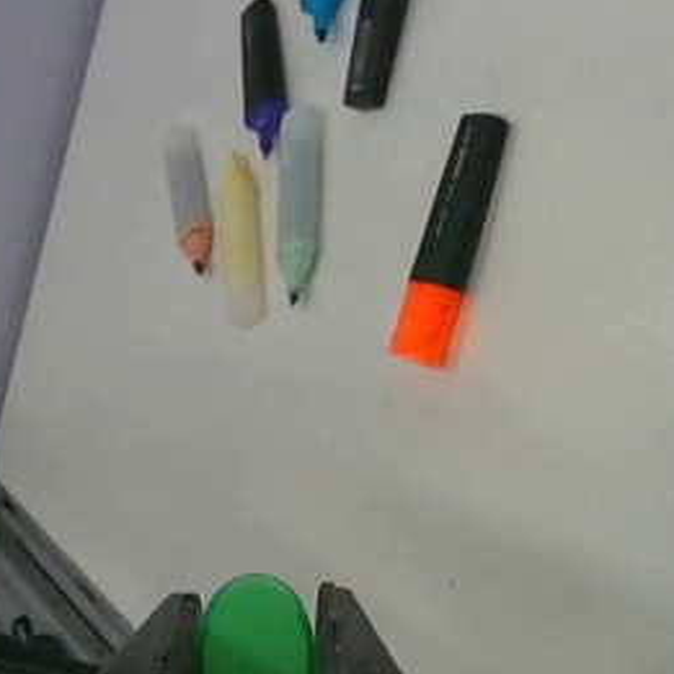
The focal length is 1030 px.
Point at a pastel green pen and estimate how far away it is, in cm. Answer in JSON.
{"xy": [303, 127], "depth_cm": 51.1}
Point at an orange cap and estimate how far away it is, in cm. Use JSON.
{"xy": [429, 313], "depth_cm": 41.8}
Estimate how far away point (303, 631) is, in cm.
13.2
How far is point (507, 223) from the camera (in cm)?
40.9
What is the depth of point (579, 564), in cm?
36.4
